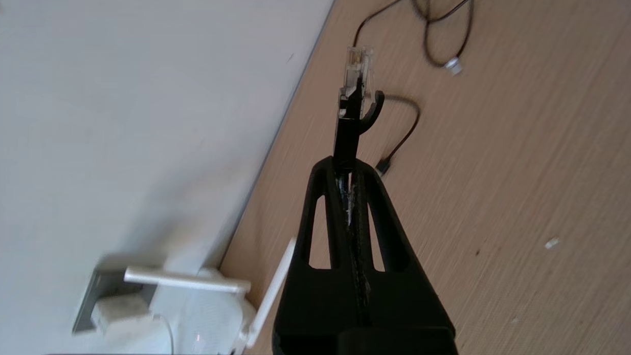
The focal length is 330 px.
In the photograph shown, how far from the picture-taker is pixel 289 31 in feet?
1.552

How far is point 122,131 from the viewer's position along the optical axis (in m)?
0.368

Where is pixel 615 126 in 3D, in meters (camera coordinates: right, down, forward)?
(0.263, -0.045, 0.291)

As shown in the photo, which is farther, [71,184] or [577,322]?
[71,184]

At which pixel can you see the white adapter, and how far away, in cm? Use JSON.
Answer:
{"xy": [119, 312], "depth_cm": 41.0}

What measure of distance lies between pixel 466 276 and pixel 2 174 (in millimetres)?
460

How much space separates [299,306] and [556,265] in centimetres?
31.8

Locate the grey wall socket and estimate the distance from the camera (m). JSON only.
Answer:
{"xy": [96, 297], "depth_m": 0.411}

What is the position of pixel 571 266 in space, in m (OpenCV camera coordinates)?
(0.226, 0.079, 0.289)

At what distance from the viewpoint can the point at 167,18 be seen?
1.175ft

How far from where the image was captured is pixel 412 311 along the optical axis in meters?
0.072

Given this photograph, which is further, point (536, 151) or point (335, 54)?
point (335, 54)

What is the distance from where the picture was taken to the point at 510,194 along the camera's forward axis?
1.073 feet

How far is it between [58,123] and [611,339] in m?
0.531

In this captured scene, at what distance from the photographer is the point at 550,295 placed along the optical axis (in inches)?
11.57

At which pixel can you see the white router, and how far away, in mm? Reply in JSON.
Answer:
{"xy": [201, 312], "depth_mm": 494}

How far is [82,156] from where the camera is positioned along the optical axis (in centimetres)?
35.0

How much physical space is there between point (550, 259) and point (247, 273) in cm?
38.4

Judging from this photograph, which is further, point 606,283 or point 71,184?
point 71,184

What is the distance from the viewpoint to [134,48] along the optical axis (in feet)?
1.139
